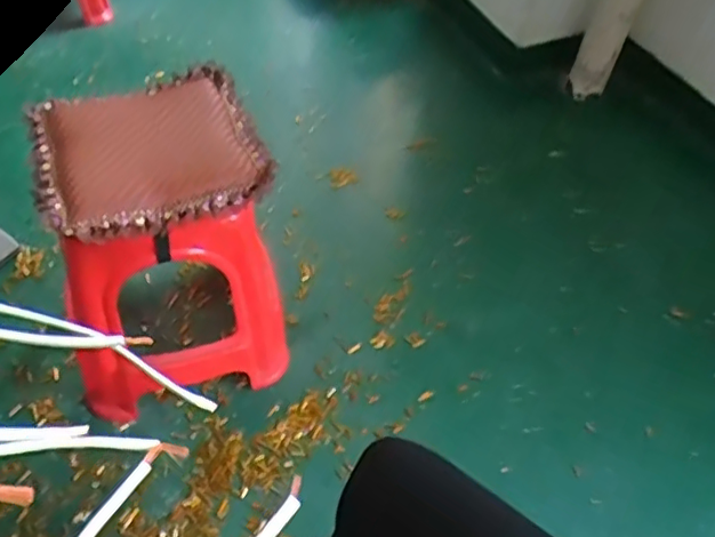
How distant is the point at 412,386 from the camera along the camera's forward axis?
132.6 centimetres

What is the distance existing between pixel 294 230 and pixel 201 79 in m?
0.518

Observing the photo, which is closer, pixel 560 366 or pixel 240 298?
pixel 240 298

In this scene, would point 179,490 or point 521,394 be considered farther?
point 521,394

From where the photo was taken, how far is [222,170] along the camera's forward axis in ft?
3.170

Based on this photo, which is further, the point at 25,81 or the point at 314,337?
the point at 25,81

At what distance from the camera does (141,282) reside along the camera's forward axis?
1371mm

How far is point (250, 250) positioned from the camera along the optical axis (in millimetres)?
1098

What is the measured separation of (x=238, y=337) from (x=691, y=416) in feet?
2.857

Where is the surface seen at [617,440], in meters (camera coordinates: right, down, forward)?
(0.490, 0.324, 1.246)

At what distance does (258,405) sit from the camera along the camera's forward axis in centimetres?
128.3

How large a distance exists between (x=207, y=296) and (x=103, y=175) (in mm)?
452

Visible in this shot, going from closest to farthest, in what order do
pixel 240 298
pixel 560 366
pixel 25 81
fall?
pixel 240 298 < pixel 560 366 < pixel 25 81

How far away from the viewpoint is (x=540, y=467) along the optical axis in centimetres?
122.7

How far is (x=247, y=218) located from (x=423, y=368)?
51.9cm

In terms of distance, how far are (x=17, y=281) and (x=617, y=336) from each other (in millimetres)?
1304

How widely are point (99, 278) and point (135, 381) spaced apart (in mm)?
273

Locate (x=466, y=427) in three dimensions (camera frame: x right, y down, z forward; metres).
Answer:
(0.206, 0.302, 1.251)

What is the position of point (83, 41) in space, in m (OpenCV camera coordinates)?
(-0.810, -0.671, 1.958)

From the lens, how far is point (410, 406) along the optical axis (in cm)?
130.5

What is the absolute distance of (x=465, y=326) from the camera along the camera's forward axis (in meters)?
1.465

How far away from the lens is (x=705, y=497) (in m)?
1.183

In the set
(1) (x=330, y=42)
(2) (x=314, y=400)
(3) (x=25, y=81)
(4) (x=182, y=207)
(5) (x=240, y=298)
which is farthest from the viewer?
(1) (x=330, y=42)
